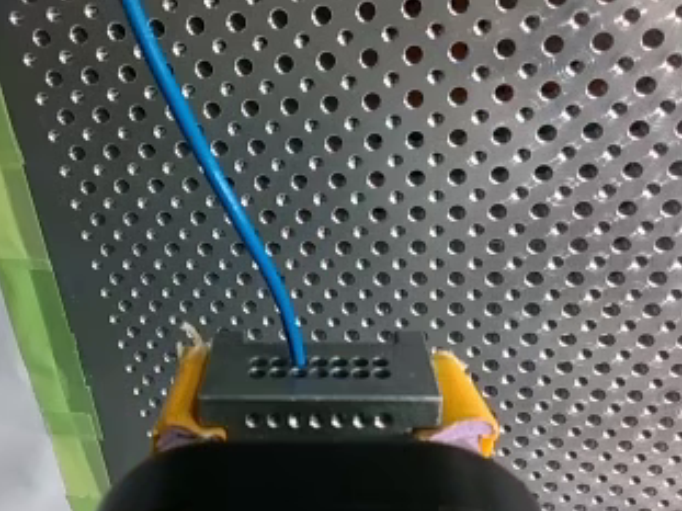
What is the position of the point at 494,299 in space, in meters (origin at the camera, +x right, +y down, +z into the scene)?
(0.085, 0.024, 0.369)

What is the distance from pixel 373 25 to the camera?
30.2 centimetres

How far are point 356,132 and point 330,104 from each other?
0.019 m

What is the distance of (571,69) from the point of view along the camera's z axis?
304mm

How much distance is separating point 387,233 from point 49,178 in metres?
0.190

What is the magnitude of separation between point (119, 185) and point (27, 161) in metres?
0.053

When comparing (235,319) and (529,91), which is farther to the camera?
(235,319)

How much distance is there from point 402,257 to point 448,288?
32 millimetres

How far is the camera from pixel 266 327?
15.76 inches

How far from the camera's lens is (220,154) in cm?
34.4

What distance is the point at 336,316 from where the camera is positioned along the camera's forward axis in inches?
15.30

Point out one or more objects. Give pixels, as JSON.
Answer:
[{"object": "black rectangular connector", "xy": [321, 380]}]

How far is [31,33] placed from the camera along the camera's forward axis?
32.3 cm

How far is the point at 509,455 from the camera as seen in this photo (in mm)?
428

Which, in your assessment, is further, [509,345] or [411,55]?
[509,345]

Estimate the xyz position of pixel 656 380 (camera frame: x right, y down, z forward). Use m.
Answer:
(0.179, 0.071, 0.383)

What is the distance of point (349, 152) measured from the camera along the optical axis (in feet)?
1.098

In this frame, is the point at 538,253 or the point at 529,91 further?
the point at 538,253
